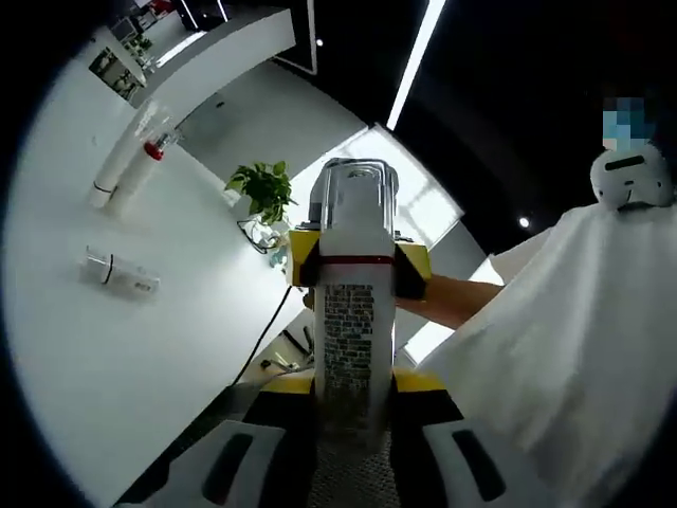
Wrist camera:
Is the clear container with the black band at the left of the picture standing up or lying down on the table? It is lying down on its side.
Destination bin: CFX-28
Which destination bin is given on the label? CFX-28
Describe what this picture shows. A gripper with yellow and black fingers holds a clear-topped bottle with printed text beside a white table with other containers and a plant, while a person in a white top and a white mask stands at the right.
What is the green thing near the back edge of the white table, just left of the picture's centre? It is a leafy green plant.
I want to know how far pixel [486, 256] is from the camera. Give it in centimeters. ~289 centimeters
